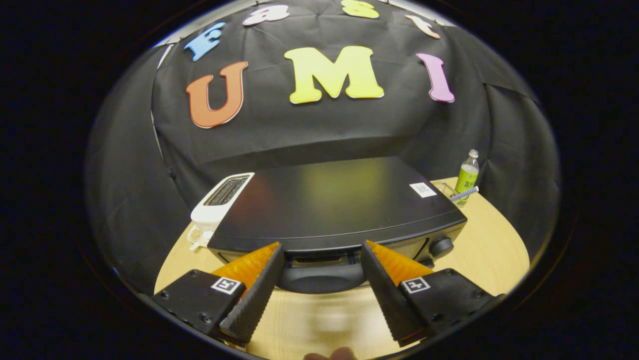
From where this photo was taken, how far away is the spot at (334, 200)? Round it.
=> 8 inches
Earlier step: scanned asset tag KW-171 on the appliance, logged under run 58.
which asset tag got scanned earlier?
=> The scanned asset tag was KW-171.
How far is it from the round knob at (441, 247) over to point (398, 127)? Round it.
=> 21 inches
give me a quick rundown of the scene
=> A large black box-shaped appliance sits on a pale wooden table, with a white item to its left and a bottle with a green label to its right. Behind it hangs a black cloth with colorful letters on it. Two gripper fingers with orange parts reach in from the bottom of the fisheye view.
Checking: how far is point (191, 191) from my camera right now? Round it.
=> 23 inches
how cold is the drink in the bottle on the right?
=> I can't tell its temperature from a photo.
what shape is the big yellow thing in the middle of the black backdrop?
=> It's shaped like a capital letter M.
